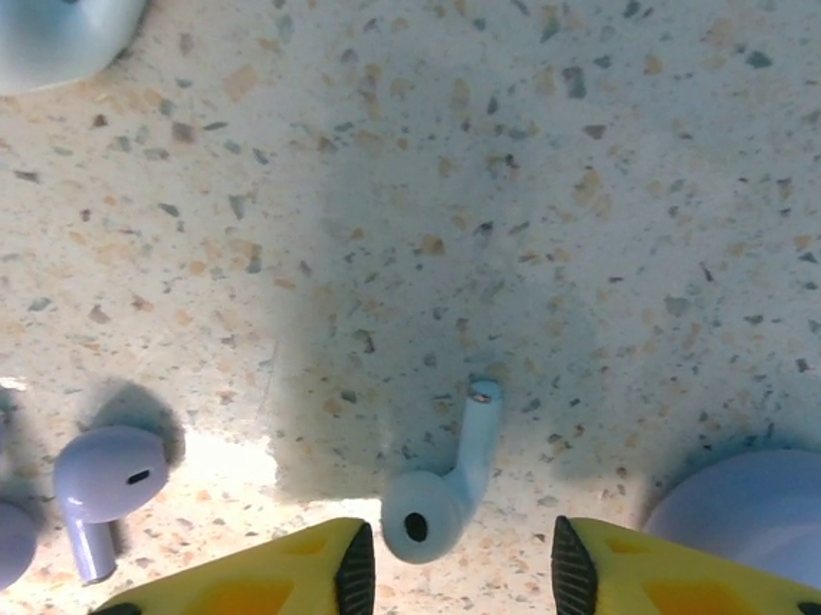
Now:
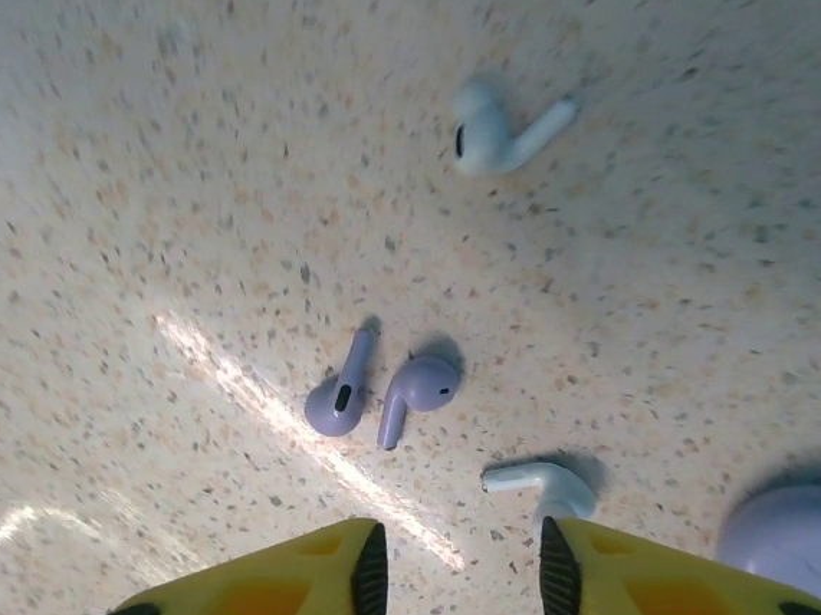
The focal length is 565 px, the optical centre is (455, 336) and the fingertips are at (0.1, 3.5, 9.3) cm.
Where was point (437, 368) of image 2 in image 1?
[114, 444]
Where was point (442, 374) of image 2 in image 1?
[123, 451]
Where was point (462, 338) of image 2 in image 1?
[153, 379]
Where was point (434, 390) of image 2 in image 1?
[115, 483]
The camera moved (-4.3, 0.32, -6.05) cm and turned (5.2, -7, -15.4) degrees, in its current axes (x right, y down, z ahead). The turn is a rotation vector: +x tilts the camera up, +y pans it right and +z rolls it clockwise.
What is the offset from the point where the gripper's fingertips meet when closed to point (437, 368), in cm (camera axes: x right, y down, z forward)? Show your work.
Match in image 1: (114, 444)
Lens distortion: small
With the camera's turn undone = (114, 444) rotated by (-5.2, 7, 15.4) degrees = (176, 407)
Disparity in x = 176 - 437 = -261 px
Pixels from centre = 176 - 455 = -279 px
Depth = (focal length × move right - pixels from centre × move ahead) / disparity = (565 × (-4.3) - (-279) × (-6.05)) / (-261) = (-2429.5 - 1687.95) / (-261) = -4117.45 / (-261) = 15.8 cm
Right of the camera = (x - centre x) × depth / focal length = (437 - 455) × 15.8 / 565 = -0.5 cm
Down from the camera = (y - centre y) × depth / focal length = (368 - 336) × 15.8 / 565 = 0.9 cm
From the fingertips = (right, down, depth) - fingertips = (-0.5, 0.9, 15.8) - (0.1, 3.5, 9.3) = (-0.6, -2.6, 6.5) cm
Would closing now pinch that exact spot? no
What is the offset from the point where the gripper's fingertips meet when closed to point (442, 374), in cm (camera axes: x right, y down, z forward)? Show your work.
Match in image 1: (123, 451)
Lens distortion: small
With the camera's turn undone = (123, 451) rotated by (-5.2, 7, 15.4) degrees = (181, 416)
Disparity in x = 181 - 442 = -261 px
Pixels from centre = 181 - 455 = -274 px
Depth = (focal length × move right - pixels from centre × move ahead) / disparity = (565 × (-4.3) - (-274) × (-6.05)) / (-261) = (-2429.5 - 1657.7) / (-261) = -4087.2 / (-261) = 15.7 cm
Right of the camera = (x - centre x) × depth / focal length = (442 - 455) × 15.7 / 565 = -0.4 cm
Down from the camera = (y - centre y) × depth / focal length = (374 - 336) × 15.7 / 565 = 1.1 cm
From the fingertips = (right, down, depth) - fingertips = (-0.4, 1.1, 15.7) - (0.1, 3.5, 9.3) = (-0.5, -2.4, 6.4) cm
Would closing now pinch that exact spot? no
